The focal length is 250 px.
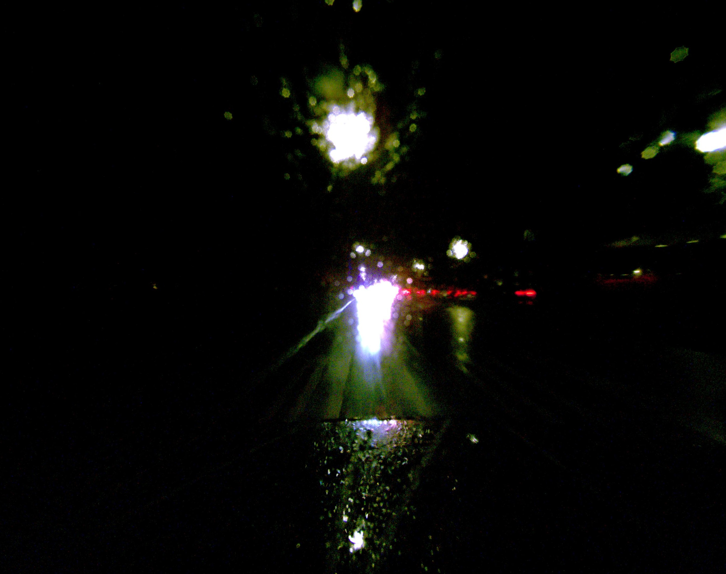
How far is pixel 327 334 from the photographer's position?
9.53 metres

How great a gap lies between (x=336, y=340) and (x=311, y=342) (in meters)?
0.81

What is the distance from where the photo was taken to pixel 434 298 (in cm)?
3154

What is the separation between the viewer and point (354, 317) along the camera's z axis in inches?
589

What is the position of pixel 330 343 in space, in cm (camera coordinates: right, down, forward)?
(-105, 165, 787)

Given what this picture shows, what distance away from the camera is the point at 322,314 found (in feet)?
48.8

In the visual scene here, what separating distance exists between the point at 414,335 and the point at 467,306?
11183mm

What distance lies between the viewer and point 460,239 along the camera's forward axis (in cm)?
7985

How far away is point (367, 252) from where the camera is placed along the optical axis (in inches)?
1178

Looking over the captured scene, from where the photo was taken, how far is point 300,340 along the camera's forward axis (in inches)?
310

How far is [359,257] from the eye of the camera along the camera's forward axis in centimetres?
4879

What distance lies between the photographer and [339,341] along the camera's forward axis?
8.17 m

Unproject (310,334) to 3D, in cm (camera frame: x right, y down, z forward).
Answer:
(-188, 154, 880)

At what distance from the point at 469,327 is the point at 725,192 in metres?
29.3

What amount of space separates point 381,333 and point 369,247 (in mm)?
19947

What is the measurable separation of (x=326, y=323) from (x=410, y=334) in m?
4.24

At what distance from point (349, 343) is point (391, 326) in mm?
4012

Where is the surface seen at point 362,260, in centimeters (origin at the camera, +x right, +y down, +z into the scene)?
(-48, -566, 4924)
